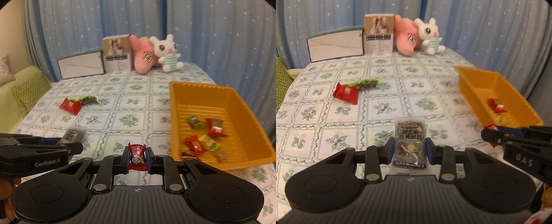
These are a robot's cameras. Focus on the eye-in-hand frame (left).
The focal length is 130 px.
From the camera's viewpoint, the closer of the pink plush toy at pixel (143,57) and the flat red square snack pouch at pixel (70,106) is the flat red square snack pouch.
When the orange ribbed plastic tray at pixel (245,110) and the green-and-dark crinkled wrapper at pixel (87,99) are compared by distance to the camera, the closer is the orange ribbed plastic tray.
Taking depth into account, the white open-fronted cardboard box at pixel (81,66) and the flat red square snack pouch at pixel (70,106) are 13.1 inches apart.
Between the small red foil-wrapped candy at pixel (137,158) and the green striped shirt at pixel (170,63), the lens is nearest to the small red foil-wrapped candy.
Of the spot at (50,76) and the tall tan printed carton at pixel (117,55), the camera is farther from the spot at (50,76).
